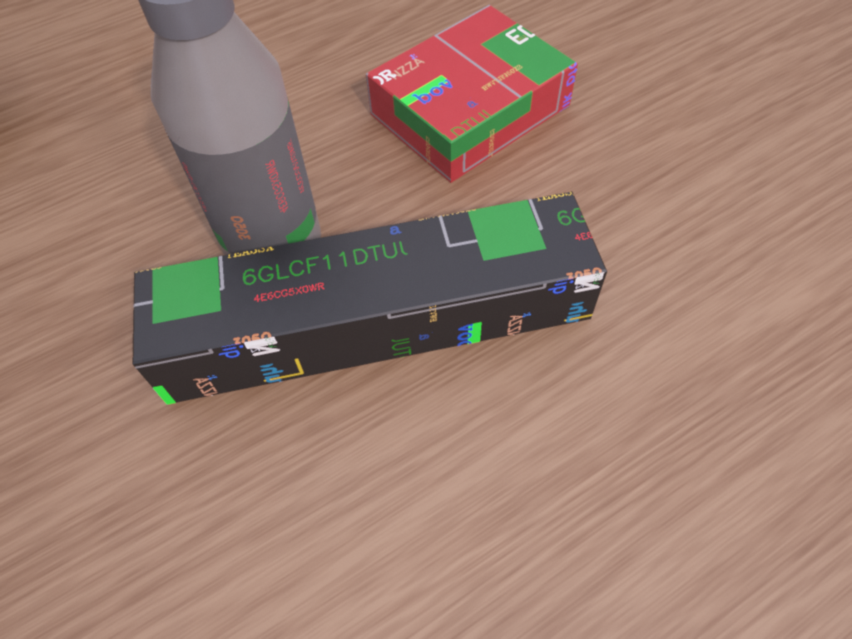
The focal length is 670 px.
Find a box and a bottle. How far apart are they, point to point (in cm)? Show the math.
Box: at (470, 91), depth ≈ 34.9 cm
Bottle: at (230, 124), depth ≈ 24.7 cm
Gap in the image plane ≈ 10.6 cm
Depth gap = 34.9 − 24.7 = 10.2 cm
Total distance = √(gap in the image plane² + depth gap²) = √(10.6² + 10.2²) = 14.7 cm
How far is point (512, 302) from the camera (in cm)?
28.2
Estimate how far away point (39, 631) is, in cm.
24.7
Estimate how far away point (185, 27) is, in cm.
22.2
